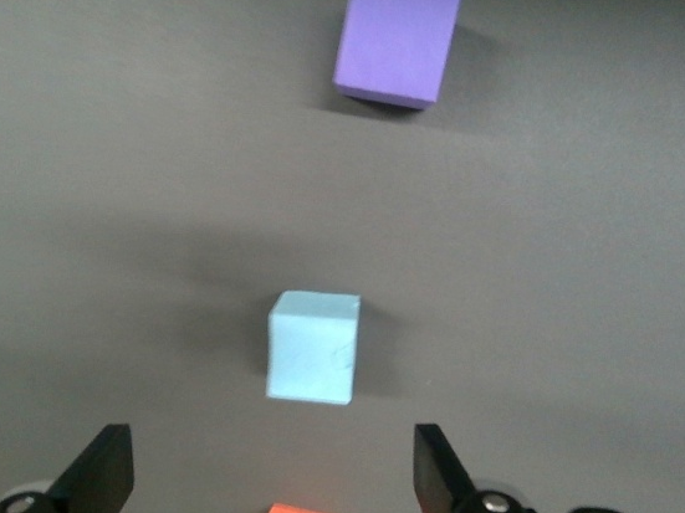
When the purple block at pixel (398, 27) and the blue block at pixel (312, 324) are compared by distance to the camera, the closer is the purple block.
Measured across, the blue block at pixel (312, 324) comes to 57 mm.
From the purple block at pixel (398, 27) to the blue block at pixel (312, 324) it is 189 mm.
